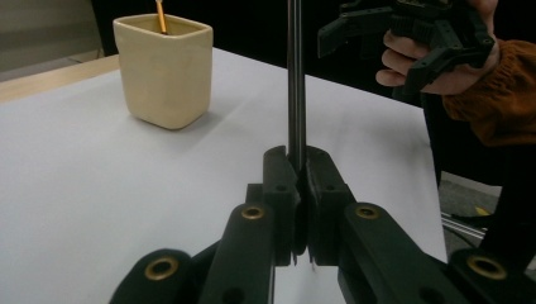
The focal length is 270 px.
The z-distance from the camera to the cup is 27 cm.
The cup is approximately 10 cm in width.
